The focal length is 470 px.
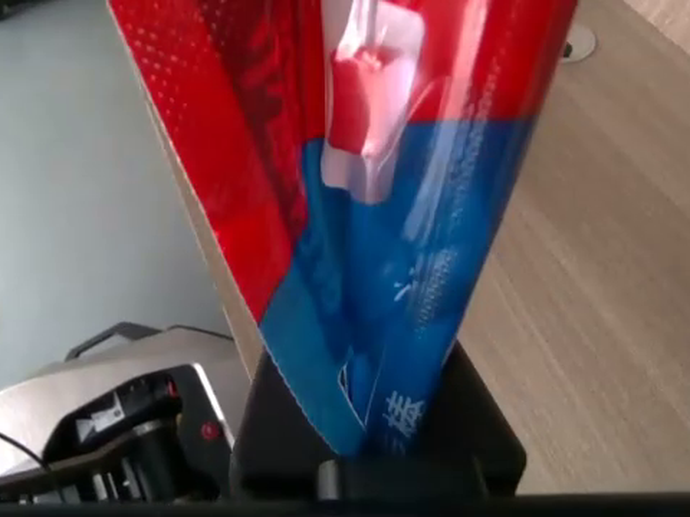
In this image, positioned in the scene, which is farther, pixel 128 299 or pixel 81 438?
pixel 128 299

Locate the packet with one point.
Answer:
(388, 201)

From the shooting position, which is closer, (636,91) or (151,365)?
(636,91)

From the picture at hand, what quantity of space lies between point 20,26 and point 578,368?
2.131m

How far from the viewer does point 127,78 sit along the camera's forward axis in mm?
1531

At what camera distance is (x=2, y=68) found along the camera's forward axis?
1.555 m

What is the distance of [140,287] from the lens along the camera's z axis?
1201 millimetres

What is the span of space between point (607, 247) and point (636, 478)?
0.543 feet

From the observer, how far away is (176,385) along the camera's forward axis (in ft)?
2.887

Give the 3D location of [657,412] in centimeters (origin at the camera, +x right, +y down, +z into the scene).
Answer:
(20.9, 10.4, 33.4)

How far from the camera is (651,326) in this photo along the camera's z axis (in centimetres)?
35.8

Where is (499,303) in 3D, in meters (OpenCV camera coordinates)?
(0.116, 0.035, 0.369)

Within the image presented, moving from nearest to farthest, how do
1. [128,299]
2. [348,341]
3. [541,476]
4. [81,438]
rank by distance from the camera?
[348,341] < [541,476] < [81,438] < [128,299]

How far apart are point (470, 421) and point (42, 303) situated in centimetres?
139.0

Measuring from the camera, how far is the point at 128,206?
1307mm

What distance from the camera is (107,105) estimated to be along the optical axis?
4.825ft

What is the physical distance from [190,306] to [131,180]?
0.462 m

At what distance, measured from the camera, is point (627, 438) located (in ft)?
1.077
